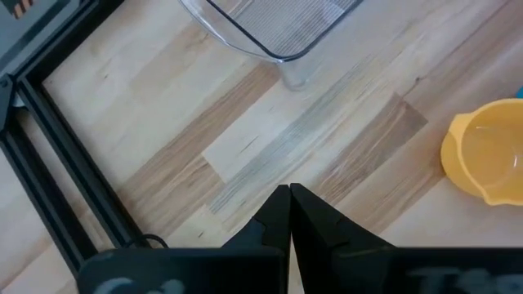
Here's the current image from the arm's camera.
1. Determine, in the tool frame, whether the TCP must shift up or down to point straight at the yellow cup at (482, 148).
down
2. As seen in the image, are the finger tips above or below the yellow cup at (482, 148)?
below
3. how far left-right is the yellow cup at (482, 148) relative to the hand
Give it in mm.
182 millimeters to the right
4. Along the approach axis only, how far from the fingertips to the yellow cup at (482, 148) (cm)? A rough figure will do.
12 centimeters
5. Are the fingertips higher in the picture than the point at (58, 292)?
yes
